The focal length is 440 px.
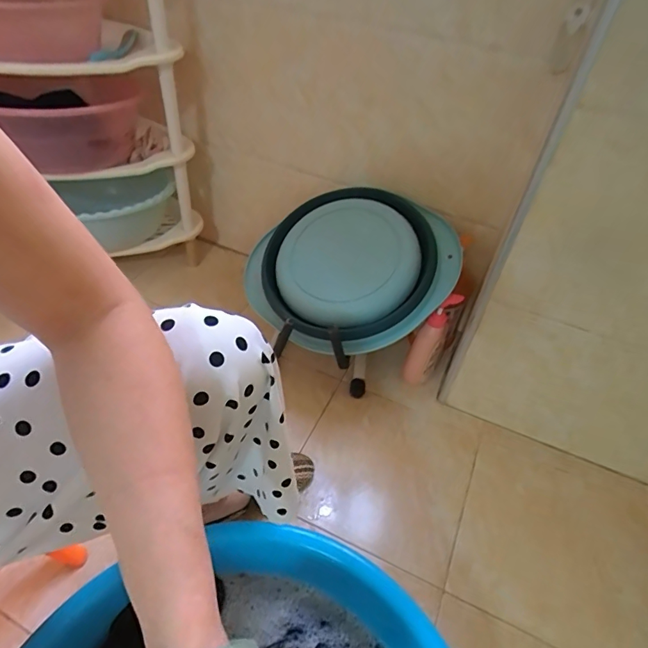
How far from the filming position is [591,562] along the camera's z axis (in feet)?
2.36

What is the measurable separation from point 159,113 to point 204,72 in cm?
13.5

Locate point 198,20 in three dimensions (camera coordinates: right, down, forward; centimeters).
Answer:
(-25.3, -61.0, 89.3)

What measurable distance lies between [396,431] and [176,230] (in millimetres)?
715

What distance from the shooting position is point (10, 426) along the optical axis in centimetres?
33.5

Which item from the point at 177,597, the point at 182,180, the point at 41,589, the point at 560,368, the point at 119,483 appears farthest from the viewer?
the point at 182,180

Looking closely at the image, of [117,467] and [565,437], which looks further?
[565,437]

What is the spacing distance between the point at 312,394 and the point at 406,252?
0.35m

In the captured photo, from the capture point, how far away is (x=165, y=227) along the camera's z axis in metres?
1.18

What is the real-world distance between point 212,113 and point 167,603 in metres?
1.01

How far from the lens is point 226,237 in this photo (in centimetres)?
120.2

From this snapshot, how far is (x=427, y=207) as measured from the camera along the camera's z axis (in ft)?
2.99

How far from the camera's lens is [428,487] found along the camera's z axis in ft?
2.59

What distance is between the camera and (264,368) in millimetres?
381

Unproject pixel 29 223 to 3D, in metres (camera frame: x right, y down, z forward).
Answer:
(-0.157, -0.053, 0.236)

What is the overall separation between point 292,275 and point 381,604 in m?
0.55

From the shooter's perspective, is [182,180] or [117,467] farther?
[182,180]

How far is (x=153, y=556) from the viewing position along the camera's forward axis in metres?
0.24

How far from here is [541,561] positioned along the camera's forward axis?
719 millimetres

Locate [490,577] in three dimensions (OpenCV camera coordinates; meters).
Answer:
(0.259, 0.395, 0.694)

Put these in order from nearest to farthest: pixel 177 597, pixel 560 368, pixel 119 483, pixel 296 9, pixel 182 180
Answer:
pixel 177 597 → pixel 119 483 → pixel 560 368 → pixel 296 9 → pixel 182 180

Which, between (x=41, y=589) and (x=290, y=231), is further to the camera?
(x=290, y=231)

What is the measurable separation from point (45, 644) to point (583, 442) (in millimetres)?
849
